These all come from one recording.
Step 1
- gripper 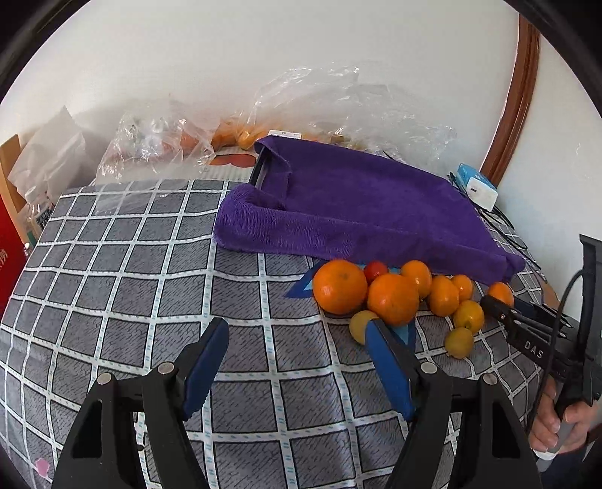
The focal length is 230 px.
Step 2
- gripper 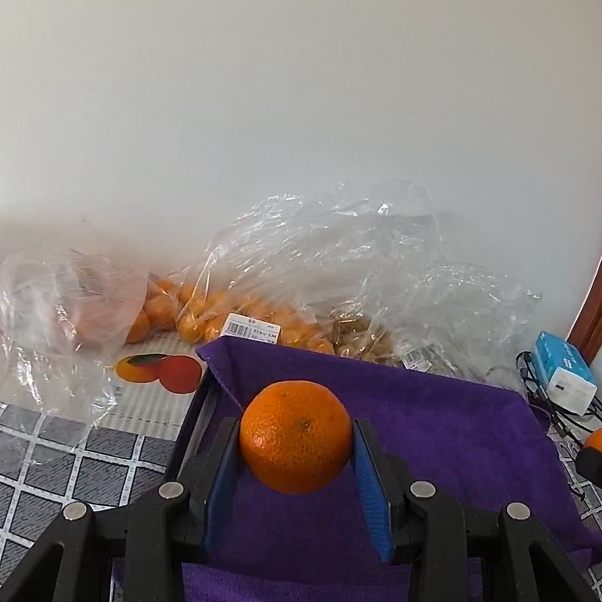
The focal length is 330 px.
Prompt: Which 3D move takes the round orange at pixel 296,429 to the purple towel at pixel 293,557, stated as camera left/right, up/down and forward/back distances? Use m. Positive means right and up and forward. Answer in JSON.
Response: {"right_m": -0.002, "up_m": -0.103, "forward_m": 0.070}

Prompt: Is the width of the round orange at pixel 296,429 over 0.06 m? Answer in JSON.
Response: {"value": false}

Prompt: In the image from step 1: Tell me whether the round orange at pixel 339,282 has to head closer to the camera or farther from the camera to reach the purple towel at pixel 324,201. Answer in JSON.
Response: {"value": "farther"}

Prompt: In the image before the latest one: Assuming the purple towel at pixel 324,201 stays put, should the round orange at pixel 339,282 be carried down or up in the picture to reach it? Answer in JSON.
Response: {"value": "up"}

